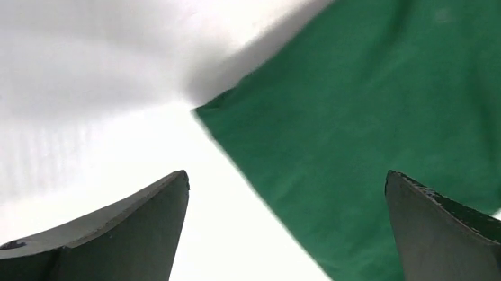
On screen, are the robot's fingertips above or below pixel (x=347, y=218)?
In the picture, the robot's fingertips are above pixel (x=347, y=218).

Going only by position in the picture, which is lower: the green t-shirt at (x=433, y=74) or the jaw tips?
The jaw tips are lower in the picture.

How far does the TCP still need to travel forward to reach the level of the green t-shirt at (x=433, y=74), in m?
About 0.108m, forward only.

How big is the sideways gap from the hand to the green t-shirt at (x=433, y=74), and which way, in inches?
Close to 4.1in to the right.

